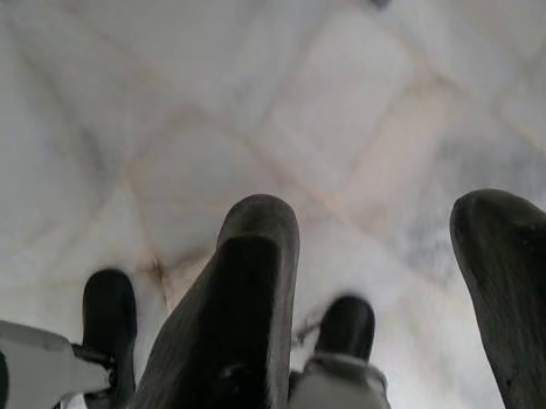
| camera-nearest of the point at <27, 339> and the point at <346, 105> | The point at <27, 339>. |
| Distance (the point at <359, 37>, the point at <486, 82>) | 7.7 inches. |
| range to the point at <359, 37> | 26.6 inches. |
